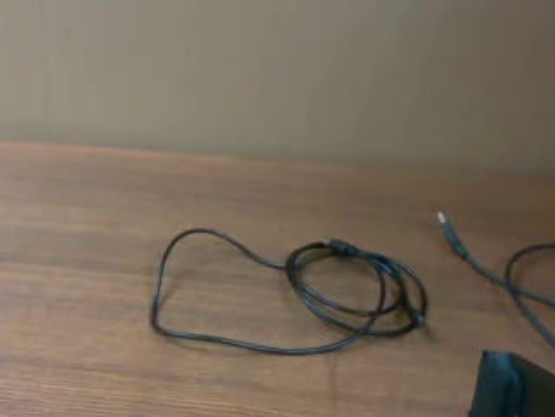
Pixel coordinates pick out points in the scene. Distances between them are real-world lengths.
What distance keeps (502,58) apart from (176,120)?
361mm

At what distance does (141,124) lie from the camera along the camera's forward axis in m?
0.632

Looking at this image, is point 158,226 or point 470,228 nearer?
point 158,226

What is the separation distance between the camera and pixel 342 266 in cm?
46.1

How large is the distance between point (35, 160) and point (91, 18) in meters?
0.163

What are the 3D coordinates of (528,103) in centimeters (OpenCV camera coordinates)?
(27.4, -11.7, 64.6)

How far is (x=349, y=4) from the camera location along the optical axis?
0.581m

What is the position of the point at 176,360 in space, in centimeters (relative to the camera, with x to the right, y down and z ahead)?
(-6.4, 9.4, 35.0)

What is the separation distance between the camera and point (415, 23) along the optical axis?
59.5 cm

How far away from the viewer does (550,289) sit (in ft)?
1.520

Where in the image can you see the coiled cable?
[335,251]

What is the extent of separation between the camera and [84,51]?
1.921ft

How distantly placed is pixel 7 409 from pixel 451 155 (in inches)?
21.14

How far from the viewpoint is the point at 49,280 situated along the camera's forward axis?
40.3 cm

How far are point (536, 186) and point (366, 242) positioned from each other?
9.64 inches

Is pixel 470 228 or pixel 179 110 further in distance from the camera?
pixel 179 110

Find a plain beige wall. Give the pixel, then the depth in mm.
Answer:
(222, 2), 571 mm

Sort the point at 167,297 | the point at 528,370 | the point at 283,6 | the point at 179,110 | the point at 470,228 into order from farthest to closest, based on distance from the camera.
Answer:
the point at 179,110 → the point at 283,6 → the point at 470,228 → the point at 167,297 → the point at 528,370

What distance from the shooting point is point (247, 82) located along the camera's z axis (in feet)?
2.018
